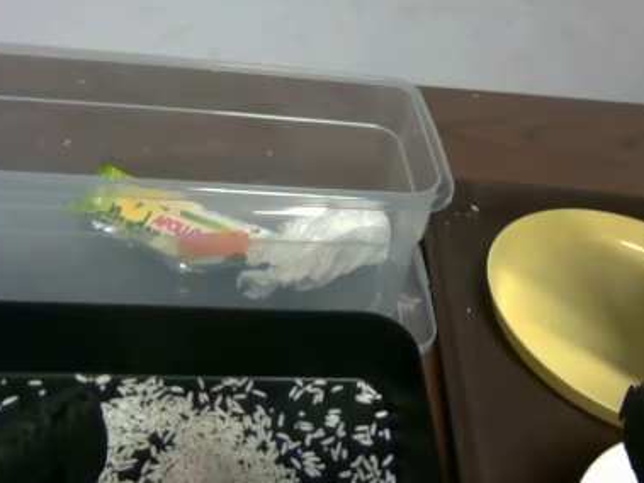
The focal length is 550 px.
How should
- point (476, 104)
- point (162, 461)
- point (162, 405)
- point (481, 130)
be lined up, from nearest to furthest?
point (162, 461) < point (162, 405) < point (481, 130) < point (476, 104)

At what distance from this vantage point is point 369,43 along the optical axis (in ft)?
1.87

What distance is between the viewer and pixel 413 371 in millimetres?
263

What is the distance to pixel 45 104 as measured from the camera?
1.149 feet

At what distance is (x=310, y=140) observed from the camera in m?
0.37

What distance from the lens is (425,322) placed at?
0.32 metres

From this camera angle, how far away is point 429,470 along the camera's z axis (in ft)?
0.76

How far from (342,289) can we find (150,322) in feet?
0.32

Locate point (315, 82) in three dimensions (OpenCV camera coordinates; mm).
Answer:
(-4, -99, 343)

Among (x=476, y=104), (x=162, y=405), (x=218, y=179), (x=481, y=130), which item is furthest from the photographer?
(x=476, y=104)

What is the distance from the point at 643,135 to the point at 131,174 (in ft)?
1.65

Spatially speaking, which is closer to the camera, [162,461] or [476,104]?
[162,461]

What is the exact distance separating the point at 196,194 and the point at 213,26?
370mm

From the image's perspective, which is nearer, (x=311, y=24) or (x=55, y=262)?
(x=55, y=262)

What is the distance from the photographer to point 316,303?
30.4 cm

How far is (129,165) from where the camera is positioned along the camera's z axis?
0.38m

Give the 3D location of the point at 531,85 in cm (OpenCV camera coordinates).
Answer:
(23.7, -17.6, 60.2)

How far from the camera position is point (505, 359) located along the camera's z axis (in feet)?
1.01

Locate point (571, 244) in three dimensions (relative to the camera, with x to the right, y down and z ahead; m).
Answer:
(0.179, 0.002, 0.384)

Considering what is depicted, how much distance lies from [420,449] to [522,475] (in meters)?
0.05

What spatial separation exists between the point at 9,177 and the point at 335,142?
0.636 ft

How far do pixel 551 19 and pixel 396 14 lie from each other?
6.52 inches
